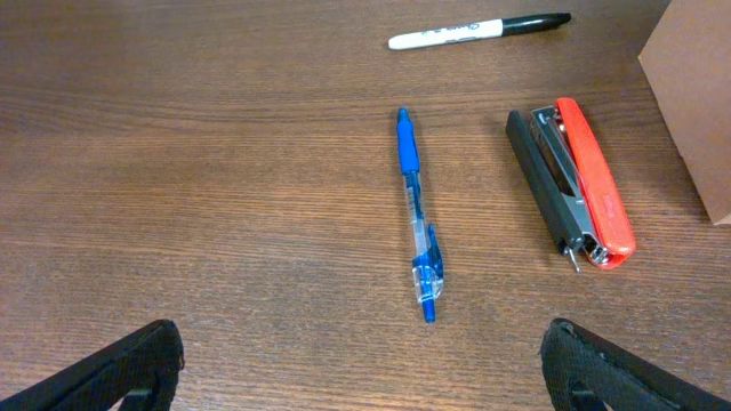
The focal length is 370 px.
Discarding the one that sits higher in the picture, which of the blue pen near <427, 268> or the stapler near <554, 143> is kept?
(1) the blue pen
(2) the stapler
1
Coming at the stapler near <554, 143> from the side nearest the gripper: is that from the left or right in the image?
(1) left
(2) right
1
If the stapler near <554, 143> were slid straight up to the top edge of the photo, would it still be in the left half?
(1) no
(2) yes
1
